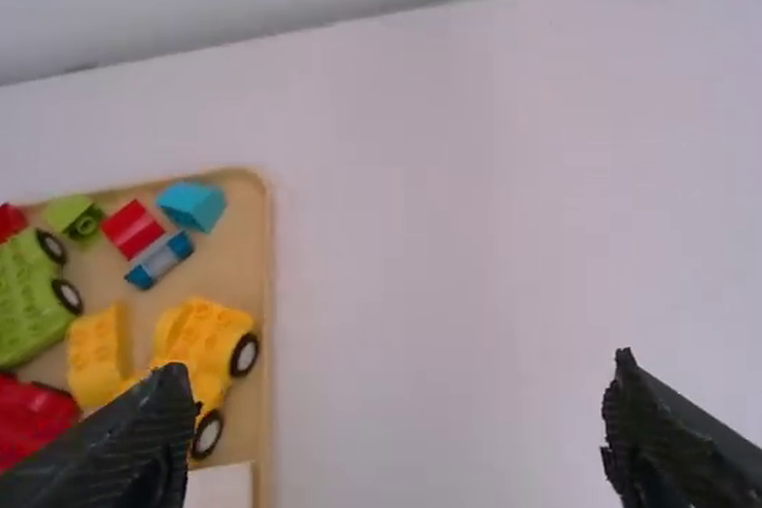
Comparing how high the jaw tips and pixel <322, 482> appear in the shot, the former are higher.
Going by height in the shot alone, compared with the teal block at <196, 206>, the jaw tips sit lower.
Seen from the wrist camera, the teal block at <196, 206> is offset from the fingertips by 14 centimeters left.
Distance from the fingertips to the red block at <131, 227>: 35 centimeters.
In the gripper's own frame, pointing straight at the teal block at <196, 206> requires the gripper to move down.
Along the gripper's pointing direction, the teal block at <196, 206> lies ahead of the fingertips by 28 centimeters.
